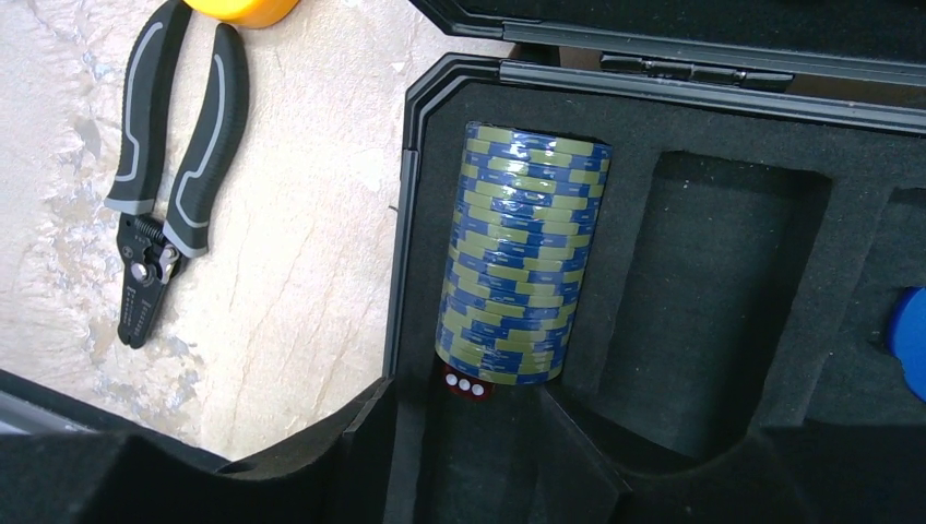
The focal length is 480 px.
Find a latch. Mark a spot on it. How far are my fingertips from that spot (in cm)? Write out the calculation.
Where the fingertips would meet: at (463, 385), depth ≈ 14.6 cm
Latch: at (760, 81), depth ≈ 11.1 cm
Forward = object depth − fingertip depth = 11.1 − 14.6 = -3.5 cm
Right of the fingertips ≈ 7.1 cm
Down from the fingertips ≈ -8.0 cm
Distance = √(forward² + right² + down²) = √((-3.5)² + 7.1² + (-8.0)²) = 11.3 cm
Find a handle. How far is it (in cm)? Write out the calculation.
Location: (223, 115)
Edges: (182, 253), (241, 39)
Size in pixels = √((241 − 182)² + (253 − 39)²) = 222 px
True size ≈ 10.1 cm
Distance = focal length × true size ÷ size in pixels = 480 × 10.1 ÷ 222 = 21.8 cm
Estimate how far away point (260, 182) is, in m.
0.215
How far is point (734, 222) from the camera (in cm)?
13.7
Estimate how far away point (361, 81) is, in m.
0.190
